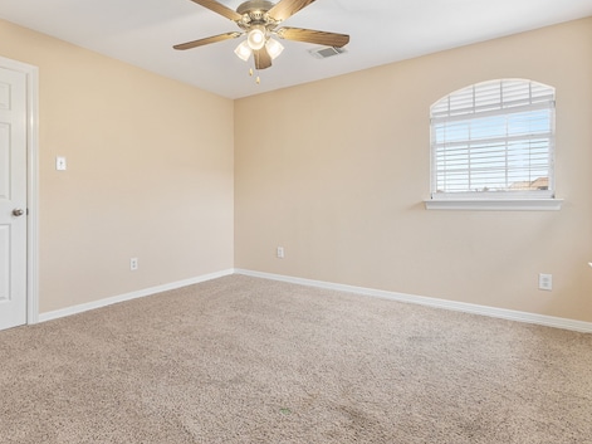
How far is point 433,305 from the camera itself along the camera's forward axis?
3.70 meters

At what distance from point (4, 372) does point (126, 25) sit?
261cm

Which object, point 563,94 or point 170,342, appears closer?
point 170,342

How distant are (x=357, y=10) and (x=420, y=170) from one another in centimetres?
165

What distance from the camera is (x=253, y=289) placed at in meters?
4.13

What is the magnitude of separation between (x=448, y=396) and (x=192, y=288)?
2893mm

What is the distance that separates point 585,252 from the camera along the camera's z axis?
10.1 ft

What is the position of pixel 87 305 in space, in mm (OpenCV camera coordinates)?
(-1980, 784, 3271)

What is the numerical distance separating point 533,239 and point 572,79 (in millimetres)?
1298

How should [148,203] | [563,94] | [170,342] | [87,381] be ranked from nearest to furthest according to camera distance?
[87,381] → [170,342] → [563,94] → [148,203]

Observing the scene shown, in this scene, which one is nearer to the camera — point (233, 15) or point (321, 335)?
point (233, 15)

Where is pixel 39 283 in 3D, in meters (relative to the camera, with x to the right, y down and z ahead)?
(-2.20, 0.53, 2.91)

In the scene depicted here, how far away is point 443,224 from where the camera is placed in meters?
3.62

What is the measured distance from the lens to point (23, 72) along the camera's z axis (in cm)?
269

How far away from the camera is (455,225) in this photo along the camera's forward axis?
3.56 m

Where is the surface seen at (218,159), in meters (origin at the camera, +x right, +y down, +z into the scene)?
(-1.06, -0.85, 4.75)

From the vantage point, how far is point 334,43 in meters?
2.42

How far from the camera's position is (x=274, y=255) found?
472cm

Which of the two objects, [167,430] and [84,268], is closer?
[167,430]

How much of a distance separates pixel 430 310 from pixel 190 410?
8.25ft

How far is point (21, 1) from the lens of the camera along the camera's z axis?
2327 millimetres

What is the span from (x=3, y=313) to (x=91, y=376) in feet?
4.30

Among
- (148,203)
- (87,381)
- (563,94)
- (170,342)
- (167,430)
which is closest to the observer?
(167,430)
